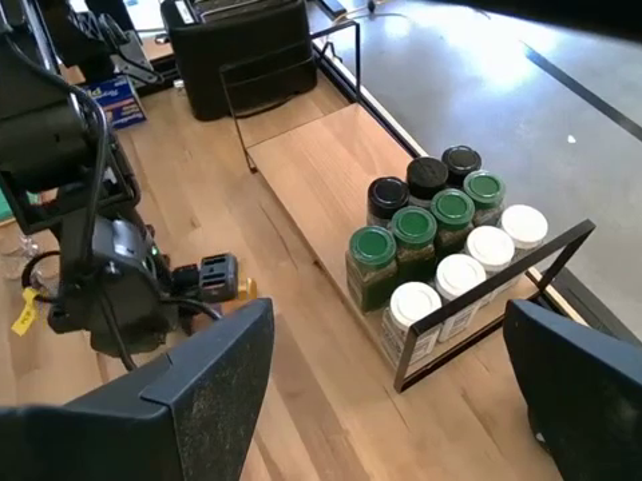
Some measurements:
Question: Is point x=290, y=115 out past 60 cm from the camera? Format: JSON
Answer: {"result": true}

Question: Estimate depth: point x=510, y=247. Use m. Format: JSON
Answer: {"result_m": 0.396}

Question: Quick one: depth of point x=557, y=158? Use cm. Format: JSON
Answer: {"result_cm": 170.0}

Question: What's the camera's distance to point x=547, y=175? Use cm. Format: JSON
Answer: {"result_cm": 165.2}

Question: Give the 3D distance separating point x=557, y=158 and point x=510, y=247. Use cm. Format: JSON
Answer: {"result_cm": 156.1}

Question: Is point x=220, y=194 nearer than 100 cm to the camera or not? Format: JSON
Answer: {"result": true}

